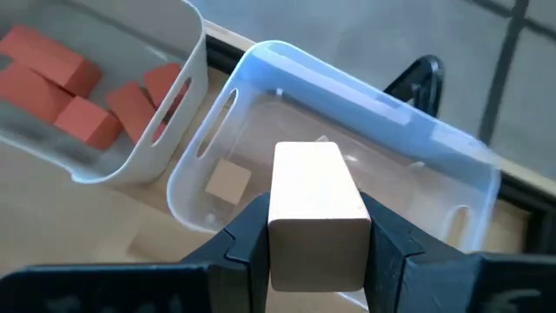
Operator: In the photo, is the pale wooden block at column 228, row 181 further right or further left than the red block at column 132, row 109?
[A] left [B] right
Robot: [B] right
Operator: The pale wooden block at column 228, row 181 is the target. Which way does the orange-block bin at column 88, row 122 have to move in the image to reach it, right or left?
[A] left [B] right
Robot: [B] right
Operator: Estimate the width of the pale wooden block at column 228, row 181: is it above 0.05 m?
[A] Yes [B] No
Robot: [B] No
